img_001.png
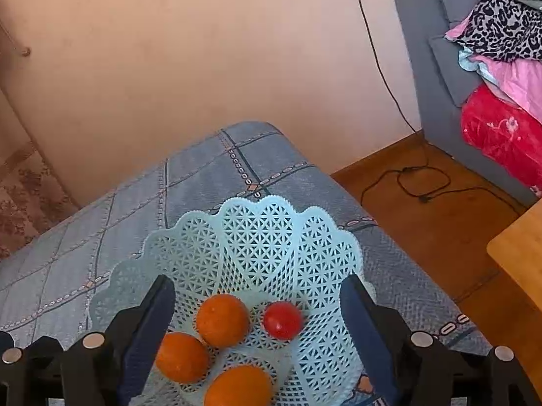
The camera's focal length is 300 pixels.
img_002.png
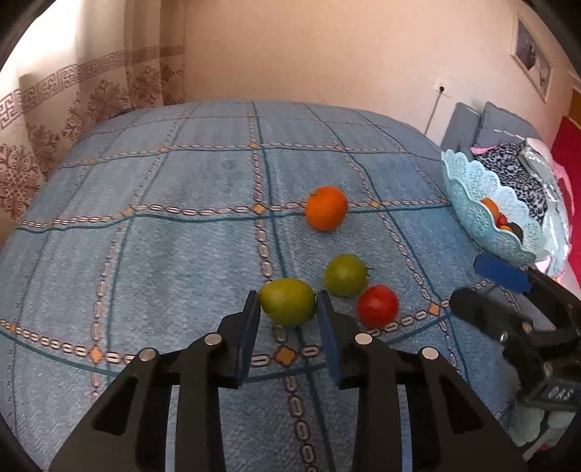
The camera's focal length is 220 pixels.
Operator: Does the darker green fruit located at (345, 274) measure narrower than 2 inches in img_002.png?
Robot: yep
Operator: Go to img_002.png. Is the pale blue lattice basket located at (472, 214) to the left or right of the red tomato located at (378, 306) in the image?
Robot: right
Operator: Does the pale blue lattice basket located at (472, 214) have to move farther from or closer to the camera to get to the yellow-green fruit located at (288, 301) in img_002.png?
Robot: closer
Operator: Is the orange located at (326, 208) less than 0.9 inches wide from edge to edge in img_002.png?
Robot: nope
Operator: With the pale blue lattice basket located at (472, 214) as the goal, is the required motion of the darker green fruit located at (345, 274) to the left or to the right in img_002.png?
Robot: right
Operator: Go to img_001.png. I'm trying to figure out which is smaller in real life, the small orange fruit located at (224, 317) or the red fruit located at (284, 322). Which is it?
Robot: red fruit
